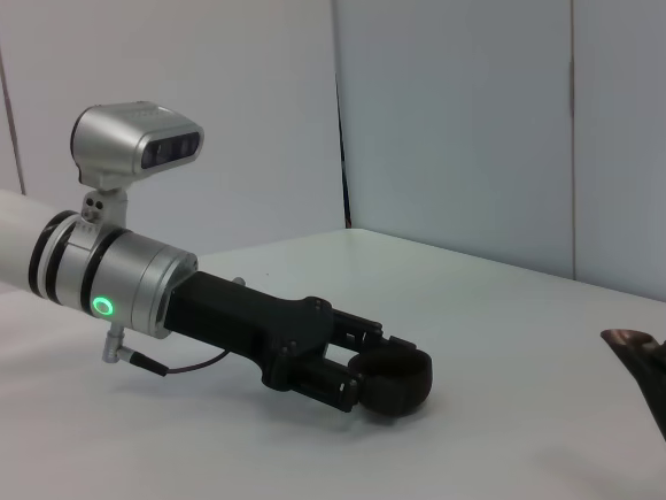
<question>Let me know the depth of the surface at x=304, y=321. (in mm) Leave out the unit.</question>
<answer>416</answer>
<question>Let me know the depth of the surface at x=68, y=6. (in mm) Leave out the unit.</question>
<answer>750</answer>
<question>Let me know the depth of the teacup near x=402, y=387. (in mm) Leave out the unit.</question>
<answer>400</answer>
